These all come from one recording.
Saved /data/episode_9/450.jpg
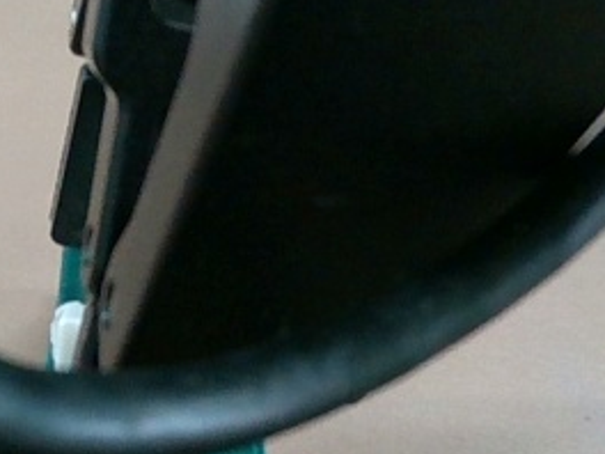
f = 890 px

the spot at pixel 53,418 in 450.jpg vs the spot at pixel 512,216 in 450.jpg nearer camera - the spot at pixel 53,418 in 450.jpg
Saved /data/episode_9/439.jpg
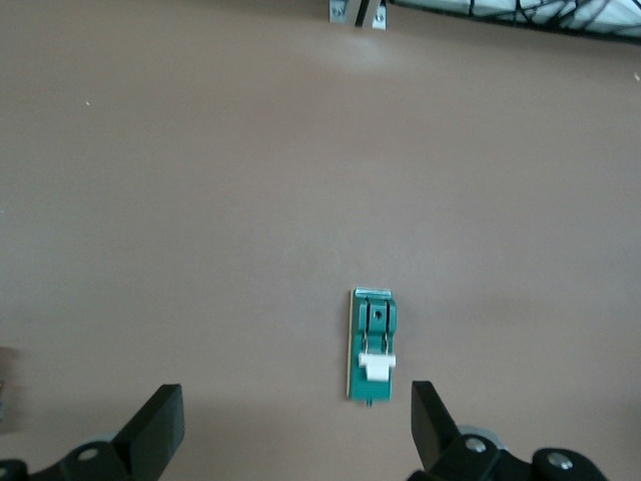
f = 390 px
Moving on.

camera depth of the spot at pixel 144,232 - 17.2 in
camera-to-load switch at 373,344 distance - 16.3 in
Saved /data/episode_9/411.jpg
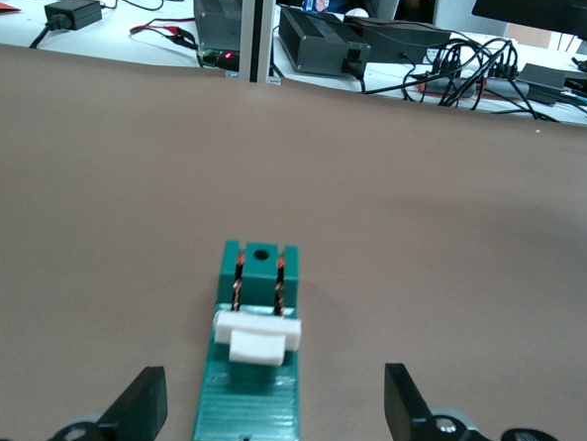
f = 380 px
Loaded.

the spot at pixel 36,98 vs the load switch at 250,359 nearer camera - the load switch at 250,359
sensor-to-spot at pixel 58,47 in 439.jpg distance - 18.2 in
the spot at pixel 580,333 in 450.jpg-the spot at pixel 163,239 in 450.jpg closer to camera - the spot at pixel 163,239 in 450.jpg
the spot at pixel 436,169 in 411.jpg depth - 16.3 in
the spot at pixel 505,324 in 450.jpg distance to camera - 10.2 in
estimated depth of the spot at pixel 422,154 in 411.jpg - 17.4 in
